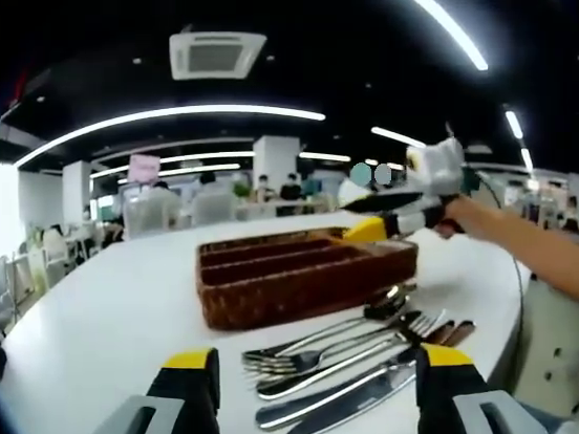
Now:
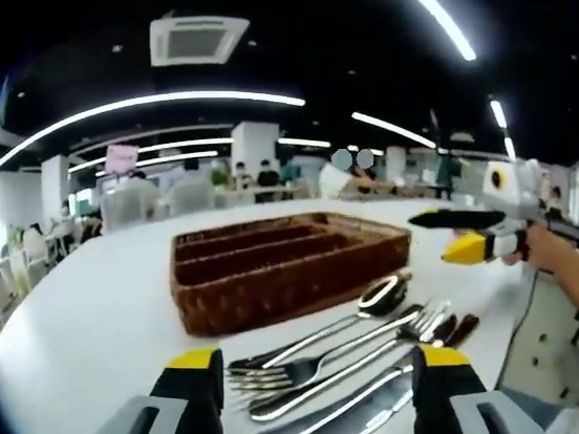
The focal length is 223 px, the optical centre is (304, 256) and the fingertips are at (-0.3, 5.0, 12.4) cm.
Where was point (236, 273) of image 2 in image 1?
[254, 277]
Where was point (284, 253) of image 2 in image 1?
[299, 262]
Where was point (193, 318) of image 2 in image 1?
[215, 314]
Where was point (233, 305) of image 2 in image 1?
[251, 305]
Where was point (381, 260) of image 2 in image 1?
[388, 271]
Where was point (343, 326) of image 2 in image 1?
[348, 326]
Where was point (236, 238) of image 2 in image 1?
[256, 248]
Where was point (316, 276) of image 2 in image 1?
[326, 282]
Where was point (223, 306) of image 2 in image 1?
[242, 305]
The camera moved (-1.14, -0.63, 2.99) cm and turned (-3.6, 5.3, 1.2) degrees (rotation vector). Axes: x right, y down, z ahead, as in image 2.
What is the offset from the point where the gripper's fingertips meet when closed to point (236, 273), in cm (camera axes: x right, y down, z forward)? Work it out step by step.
Same point in image 1: (254, 277)
Lens distortion: small
With the camera's turn undone = (254, 277) rotated by (3.6, -5.3, -1.2) degrees = (232, 265)
Disparity in y = 265 - 273 = -8 px, too small to triangulate
Depth ~ 27.4 cm
Right of the camera ~ -8.7 cm
Down from the camera ~ 2.1 cm
Offset = (right, down, depth) - fingertips = (-8.7, 2.1, 27.4) - (-0.3, 5.0, 12.4) = (-8.4, -2.9, 15.0) cm
Between the fingers? no
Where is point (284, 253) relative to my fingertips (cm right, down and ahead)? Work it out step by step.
Same point in image 1: (299, 262)
Lens distortion: small
With the camera's turn undone = (299, 262) rotated by (3.6, -5.3, -1.2) degrees = (278, 248)
Disparity in x = 278 - 284 = -6 px, too small to triangulate
Depth ~ 30.9 cm
Right of the camera = (x - centre x) * depth / focal length = (284 - 304) * 30.9 / 223 = -2.8 cm
Down from the camera = (y - centre y) * depth / focal length = (253 - 256) * 30.9 / 223 = -0.4 cm
Offset = (right, down, depth) - fingertips = (-2.8, -0.4, 30.9) - (-0.3, 5.0, 12.4) = (-2.5, -5.4, 18.5) cm
Between the fingers? no
